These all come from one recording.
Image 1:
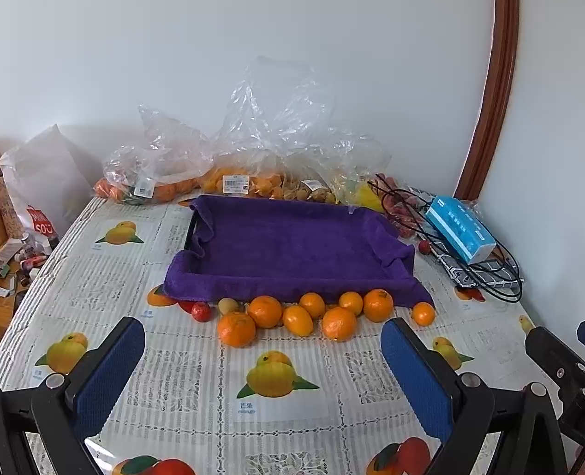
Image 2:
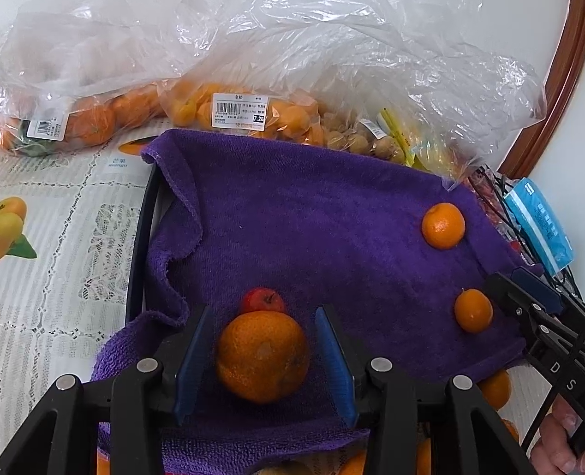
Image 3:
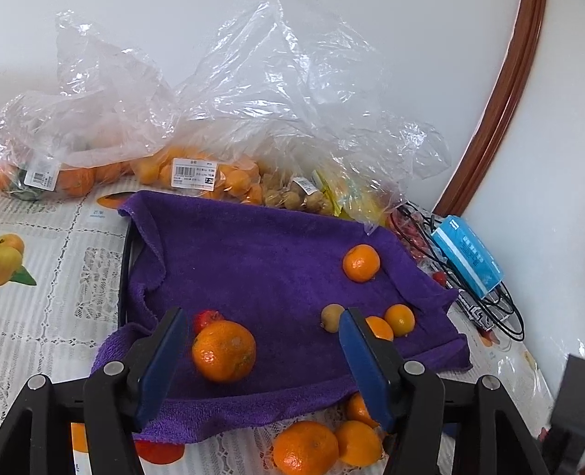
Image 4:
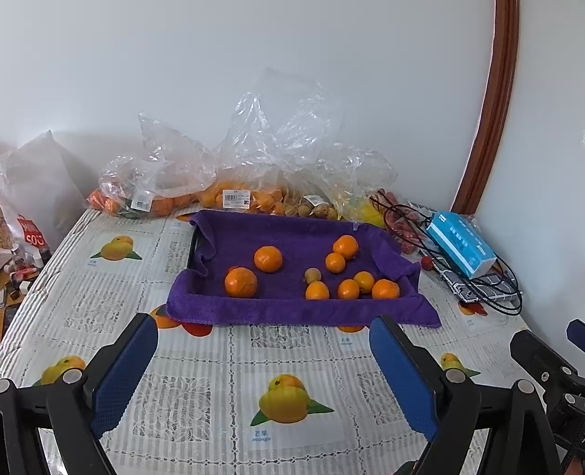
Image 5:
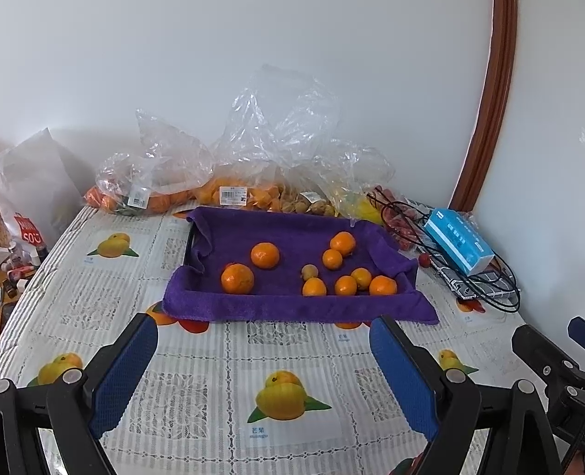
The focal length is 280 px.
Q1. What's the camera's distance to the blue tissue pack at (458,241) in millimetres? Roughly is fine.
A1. 508 mm

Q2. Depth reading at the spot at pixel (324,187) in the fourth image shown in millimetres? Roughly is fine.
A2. 521 mm

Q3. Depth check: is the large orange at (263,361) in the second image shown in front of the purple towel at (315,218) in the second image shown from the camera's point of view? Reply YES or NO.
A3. YES

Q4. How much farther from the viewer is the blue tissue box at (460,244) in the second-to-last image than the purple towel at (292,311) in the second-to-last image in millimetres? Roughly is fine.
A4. 171 mm

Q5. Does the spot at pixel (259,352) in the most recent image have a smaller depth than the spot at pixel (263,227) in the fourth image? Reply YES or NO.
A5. YES

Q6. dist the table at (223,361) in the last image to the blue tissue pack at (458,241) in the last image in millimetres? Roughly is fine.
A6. 488 mm

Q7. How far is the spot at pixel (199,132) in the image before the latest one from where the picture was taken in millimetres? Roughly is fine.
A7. 564 mm

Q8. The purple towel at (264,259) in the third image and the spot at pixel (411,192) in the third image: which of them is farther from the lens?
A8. the spot at pixel (411,192) in the third image

